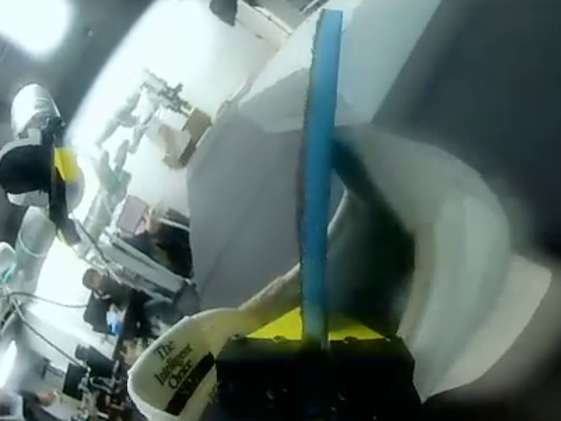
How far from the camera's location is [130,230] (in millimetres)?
3781

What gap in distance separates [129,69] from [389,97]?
14.871 feet

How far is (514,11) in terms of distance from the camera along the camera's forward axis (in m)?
0.182

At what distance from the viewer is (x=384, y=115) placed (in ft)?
1.006

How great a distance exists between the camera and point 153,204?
411.5 centimetres

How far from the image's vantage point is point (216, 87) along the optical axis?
4.242 meters

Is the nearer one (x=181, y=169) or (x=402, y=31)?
(x=402, y=31)

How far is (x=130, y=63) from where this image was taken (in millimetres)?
3613

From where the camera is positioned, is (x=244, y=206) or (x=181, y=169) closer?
(x=244, y=206)

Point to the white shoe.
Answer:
[455,256]

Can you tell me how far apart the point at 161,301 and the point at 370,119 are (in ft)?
6.791

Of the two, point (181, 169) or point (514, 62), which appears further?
point (181, 169)

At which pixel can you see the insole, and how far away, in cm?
[316,143], 8.2 cm

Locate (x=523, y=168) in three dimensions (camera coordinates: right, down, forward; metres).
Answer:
(0.151, -0.026, 0.138)

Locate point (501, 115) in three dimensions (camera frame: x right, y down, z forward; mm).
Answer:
(163, -72, 167)

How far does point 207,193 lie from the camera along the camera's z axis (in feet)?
3.178

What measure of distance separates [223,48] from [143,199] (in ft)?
8.493

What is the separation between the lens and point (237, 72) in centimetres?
428.7

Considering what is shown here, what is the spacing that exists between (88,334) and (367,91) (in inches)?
205.12
